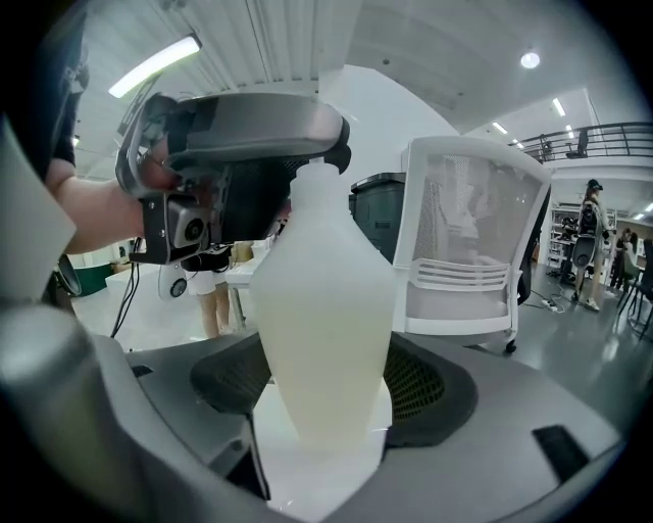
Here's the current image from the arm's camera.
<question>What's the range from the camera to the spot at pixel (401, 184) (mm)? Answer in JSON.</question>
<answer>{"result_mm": 838}</answer>
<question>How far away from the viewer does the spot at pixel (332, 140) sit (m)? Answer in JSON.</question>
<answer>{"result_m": 0.061}</answer>
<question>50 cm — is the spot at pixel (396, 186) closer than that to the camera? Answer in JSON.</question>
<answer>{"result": false}</answer>
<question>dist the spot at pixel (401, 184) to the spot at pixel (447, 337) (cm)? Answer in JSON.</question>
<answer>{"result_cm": 83.9}</answer>
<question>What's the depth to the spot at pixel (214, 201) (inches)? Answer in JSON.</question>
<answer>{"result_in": 4.1}</answer>
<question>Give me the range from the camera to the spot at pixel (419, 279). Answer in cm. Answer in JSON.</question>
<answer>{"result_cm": 40.3}</answer>
